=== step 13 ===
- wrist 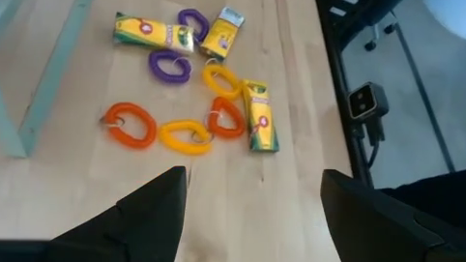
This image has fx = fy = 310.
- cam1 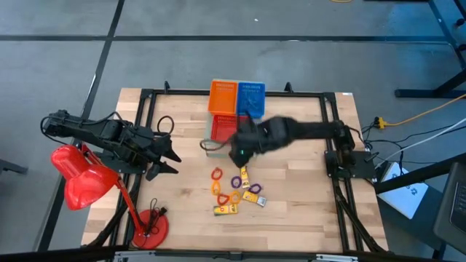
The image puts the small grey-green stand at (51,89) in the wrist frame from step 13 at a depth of 305 millimeters.
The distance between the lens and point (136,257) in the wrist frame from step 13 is 63 millimeters.
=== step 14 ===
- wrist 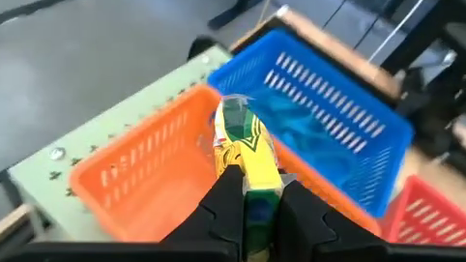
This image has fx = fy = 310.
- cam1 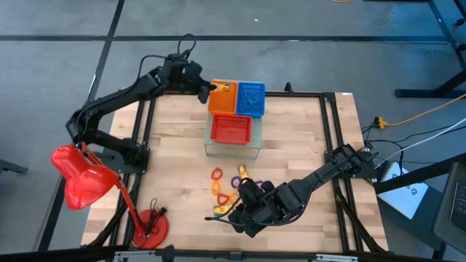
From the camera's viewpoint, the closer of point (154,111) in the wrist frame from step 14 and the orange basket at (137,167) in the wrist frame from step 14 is the orange basket at (137,167) in the wrist frame from step 14.
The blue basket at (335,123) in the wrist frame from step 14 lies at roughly 310 millimeters from the camera.
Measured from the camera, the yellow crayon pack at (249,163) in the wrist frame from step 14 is 95 millimeters away.
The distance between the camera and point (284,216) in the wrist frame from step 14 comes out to 77 millimeters.
